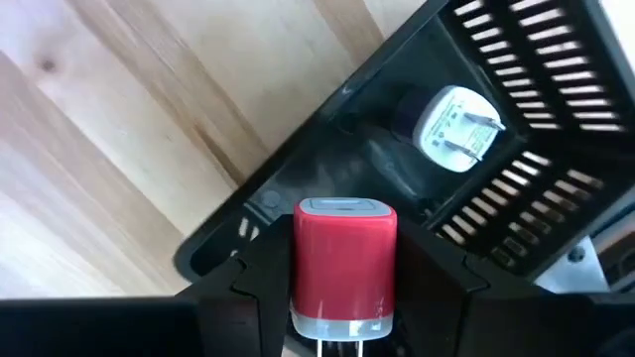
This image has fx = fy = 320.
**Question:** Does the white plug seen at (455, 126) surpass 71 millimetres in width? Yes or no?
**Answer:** No

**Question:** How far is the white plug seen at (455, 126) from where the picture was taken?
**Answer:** 12.4 centimetres

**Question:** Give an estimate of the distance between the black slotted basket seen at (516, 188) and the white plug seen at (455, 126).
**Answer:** 5.9 centimetres

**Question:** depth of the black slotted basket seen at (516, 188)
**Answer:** 15.6 centimetres

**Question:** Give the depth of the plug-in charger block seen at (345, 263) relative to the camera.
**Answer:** 8.3 centimetres

